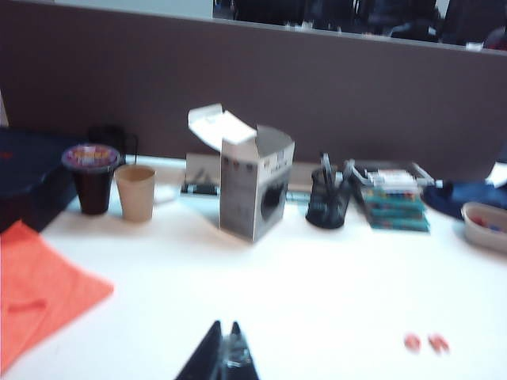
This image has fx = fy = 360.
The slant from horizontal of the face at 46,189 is 90 degrees.
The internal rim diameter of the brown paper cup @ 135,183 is 6 centimetres.
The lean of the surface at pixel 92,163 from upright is 80 degrees.
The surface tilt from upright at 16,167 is 89 degrees.
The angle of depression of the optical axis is 28 degrees.
